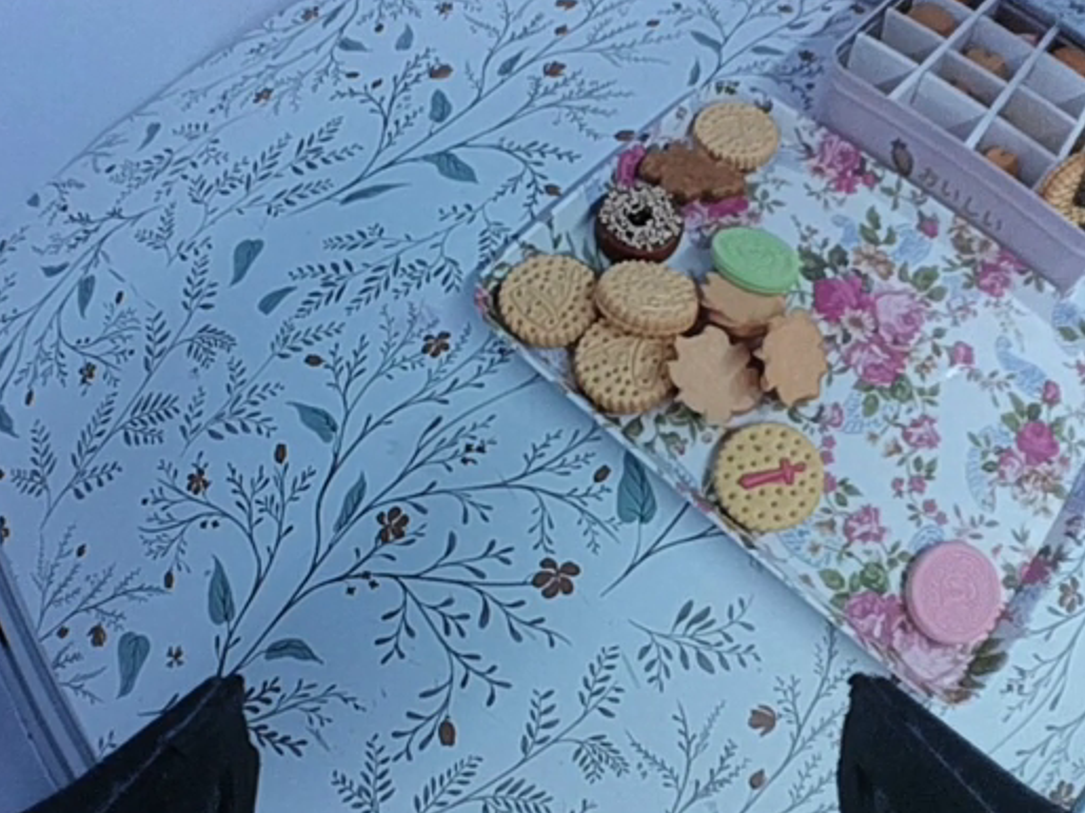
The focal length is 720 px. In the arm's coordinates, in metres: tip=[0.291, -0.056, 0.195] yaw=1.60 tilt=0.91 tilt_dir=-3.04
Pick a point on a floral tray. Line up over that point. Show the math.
Floral tray: pixel (968, 415)
Going straight down, the gripper lands at: (591, 706)
Offset right in the image: about 0.181 m
Offset up in the image: about 0.116 m
Image right, in the arm's axes = (cos(yaw), sin(yaw)) = (cos(1.60), sin(1.60)) = (-0.029, 1.000)
Image up, in the arm's axes = (-sin(yaw), cos(yaw)) = (-1.000, -0.029)
Move = offset right * image right + offset up * image up = 0.181 * (-0.029, 1.000) + 0.116 * (-1.000, -0.029) = (-0.121, 0.178) m
Target = tip + move = (0.291, -0.056) + (-0.121, 0.178) = (0.170, 0.122) m
Distance to move = sqrt((-0.121)^2 + 0.178^2) = 0.215 m
Already lined up (within 0.02 m)? 0.215 >= 0.02, so no
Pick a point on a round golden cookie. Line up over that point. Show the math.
Round golden cookie: pixel (767, 466)
Going straight down, the gripper lands at: (591, 706)
Offset right in the image: about 0.077 m
Offset up in the image: about 0.096 m
Image right, in the arm's axes = (cos(yaw), sin(yaw)) = (cos(1.60), sin(1.60)) = (-0.029, 1.000)
Image up, in the arm's axes = (-sin(yaw), cos(yaw)) = (-1.000, -0.029)
Move = offset right * image right + offset up * image up = 0.077 * (-0.029, 1.000) + 0.096 * (-1.000, -0.029) = (-0.098, 0.074) m
Target = tip + move = (0.291, -0.056) + (-0.098, 0.074) = (0.193, 0.018) m
Distance to move = sqrt((-0.098)^2 + 0.074^2) = 0.123 m
Already lined up (within 0.02 m)? 0.123 >= 0.02, so no
